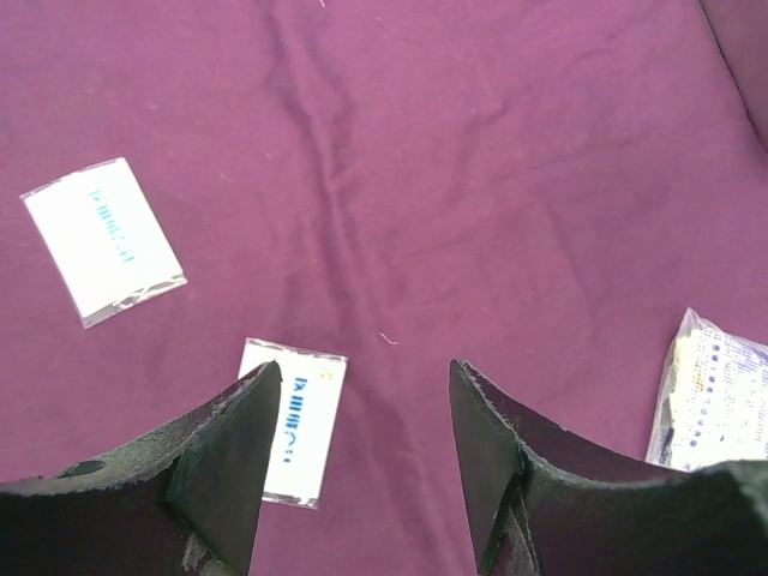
1. The labelled packet at 115,261 should sit in the middle of the final image. Trimming is not allowed, only adding canvas: which side, right or left?
Left
2. Is the pixel column number of the cloth at 508,186 lower than that of the image's centre column?
No
